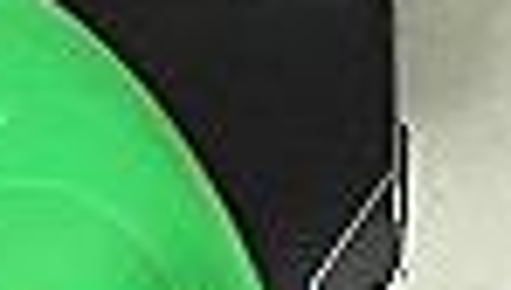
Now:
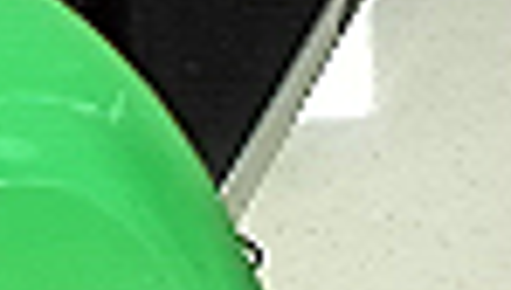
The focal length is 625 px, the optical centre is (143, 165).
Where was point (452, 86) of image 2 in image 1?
out of view
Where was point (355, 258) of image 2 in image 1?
out of view
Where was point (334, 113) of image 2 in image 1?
out of view
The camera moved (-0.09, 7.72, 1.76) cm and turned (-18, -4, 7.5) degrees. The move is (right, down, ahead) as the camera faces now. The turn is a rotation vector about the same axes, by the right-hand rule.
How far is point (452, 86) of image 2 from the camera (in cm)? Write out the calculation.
Match in image 1: out of view, so can't triangulate
Depth ≈ 65.3 cm
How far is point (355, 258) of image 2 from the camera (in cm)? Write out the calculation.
Match in image 1: out of view, so can't triangulate
Depth ≈ 73.4 cm
